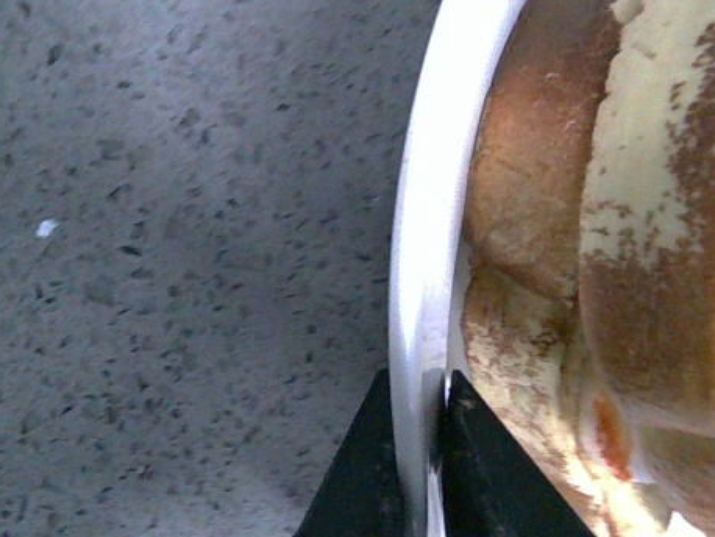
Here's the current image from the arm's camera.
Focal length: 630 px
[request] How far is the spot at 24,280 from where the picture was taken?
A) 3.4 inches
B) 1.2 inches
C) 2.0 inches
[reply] A) 3.4 inches
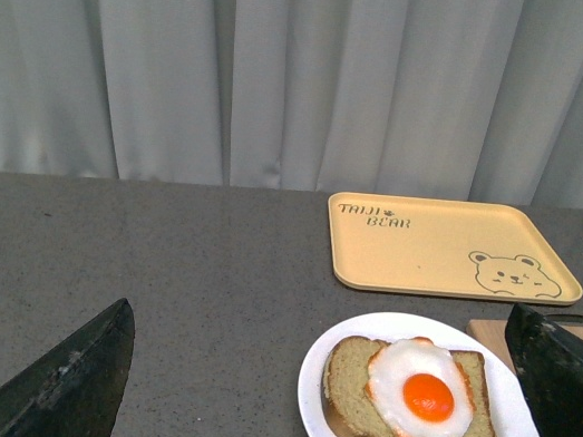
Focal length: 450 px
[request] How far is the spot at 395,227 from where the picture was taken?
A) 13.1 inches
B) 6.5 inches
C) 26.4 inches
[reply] C) 26.4 inches
